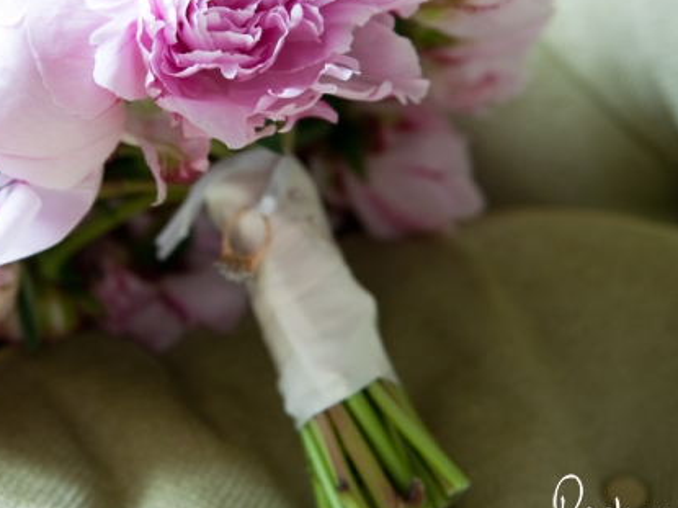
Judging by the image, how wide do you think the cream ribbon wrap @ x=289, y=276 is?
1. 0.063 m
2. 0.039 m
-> 2
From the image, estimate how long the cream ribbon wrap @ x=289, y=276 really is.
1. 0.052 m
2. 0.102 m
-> 2
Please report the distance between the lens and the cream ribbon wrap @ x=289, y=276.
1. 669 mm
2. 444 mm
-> 2
